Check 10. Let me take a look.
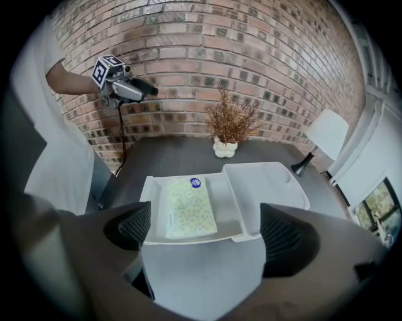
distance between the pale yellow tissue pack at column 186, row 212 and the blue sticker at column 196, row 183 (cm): 6.8
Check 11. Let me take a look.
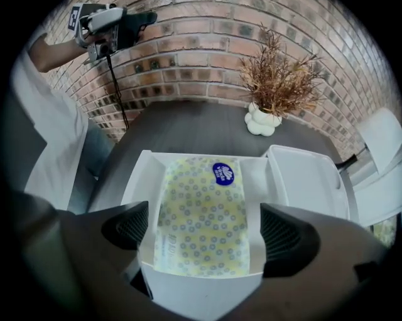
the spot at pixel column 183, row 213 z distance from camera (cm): 8.0
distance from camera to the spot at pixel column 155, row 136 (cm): 26.5
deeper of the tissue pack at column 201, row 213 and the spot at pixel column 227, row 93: spot at pixel column 227, row 93
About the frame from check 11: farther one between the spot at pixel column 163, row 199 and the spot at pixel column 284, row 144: spot at pixel column 284, row 144
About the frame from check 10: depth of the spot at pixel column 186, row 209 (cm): 16.6
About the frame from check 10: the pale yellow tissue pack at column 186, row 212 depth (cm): 16.3
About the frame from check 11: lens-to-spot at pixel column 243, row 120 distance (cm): 32.0
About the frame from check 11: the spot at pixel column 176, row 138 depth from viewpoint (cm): 26.0
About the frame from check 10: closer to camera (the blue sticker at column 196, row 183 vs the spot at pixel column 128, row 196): blue sticker at column 196, row 183
